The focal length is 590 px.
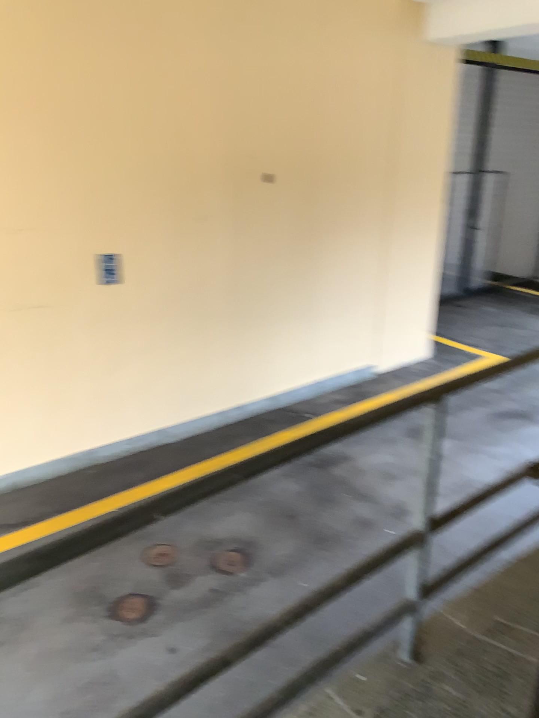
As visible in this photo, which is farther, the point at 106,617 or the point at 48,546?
the point at 106,617

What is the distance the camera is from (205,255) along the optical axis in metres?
4.82

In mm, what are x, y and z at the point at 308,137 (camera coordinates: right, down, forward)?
(339, -1794, 4984)

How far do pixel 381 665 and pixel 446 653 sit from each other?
0.74 feet

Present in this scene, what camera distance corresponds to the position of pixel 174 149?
4445 millimetres

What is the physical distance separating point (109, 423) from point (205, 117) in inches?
98.5

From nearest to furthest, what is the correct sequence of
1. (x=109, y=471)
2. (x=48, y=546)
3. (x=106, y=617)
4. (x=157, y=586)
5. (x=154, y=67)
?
(x=48, y=546)
(x=106, y=617)
(x=157, y=586)
(x=154, y=67)
(x=109, y=471)

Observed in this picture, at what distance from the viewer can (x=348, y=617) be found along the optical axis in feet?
10.2

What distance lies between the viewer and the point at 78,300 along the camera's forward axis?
436cm

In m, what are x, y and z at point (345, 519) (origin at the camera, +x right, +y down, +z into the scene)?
(0.53, 1.16, 4.12)

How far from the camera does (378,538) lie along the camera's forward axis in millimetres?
3873

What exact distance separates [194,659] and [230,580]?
0.58 metres

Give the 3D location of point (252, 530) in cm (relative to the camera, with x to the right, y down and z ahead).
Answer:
(-11, 120, 397)

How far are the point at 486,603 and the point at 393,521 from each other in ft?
6.33

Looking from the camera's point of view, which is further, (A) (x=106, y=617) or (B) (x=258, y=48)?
(B) (x=258, y=48)

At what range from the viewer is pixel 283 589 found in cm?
342

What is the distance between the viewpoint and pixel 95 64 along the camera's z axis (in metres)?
3.98

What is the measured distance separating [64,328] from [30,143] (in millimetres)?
1285

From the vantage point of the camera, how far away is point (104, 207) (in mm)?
4270

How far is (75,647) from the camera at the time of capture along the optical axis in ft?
10.0

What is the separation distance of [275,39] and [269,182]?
1.09m

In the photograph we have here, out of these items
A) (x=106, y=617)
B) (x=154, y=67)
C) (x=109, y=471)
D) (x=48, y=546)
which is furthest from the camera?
(x=109, y=471)

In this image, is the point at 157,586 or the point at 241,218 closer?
the point at 157,586
